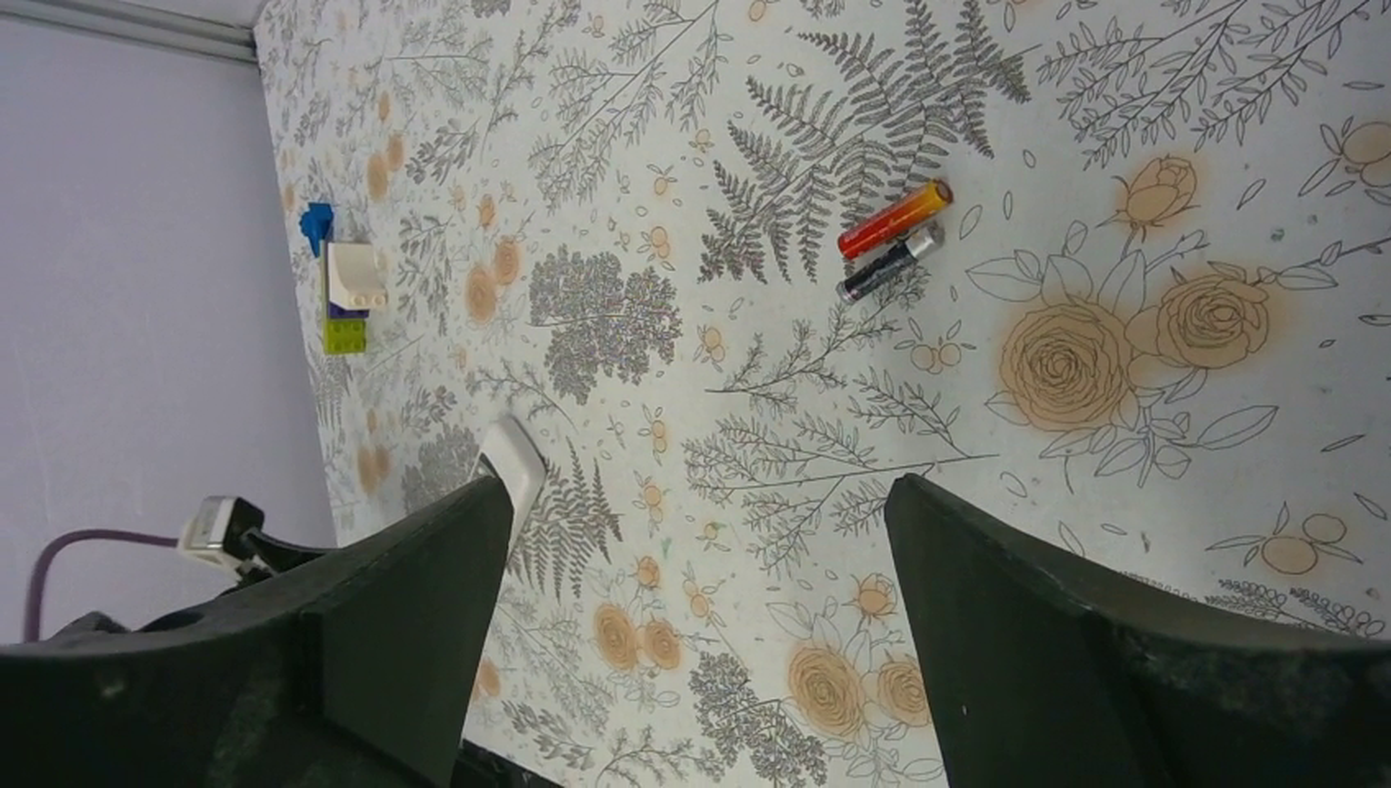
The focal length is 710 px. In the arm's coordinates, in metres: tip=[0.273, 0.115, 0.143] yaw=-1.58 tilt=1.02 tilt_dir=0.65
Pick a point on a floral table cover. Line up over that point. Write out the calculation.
Floral table cover: at (601, 163)
Where the gripper would land: (981, 414)
Offset right in the image ≈ -0.206 m
Offset up in the image ≈ 0.111 m
Image right, in the arm's axes = (cos(yaw), sin(yaw)) = (cos(-1.58), sin(-1.58)) = (-0.009, -1.000)
Image up, in the arm's axes = (-sin(yaw), cos(yaw)) = (1.000, -0.009)
Move = offset right × image right + offset up × image up = -0.206 × (-0.009, -1.000) + 0.111 × (1.000, -0.009) = (0.113, 0.205) m
Target = tip + move = (0.273, 0.115) + (0.113, 0.205) = (0.386, 0.320) m
Distance to move = √(0.113² + 0.205²) = 0.234 m
Lined up before the move (within 0.02 m)? 0.234 ≥ 0.02, so no
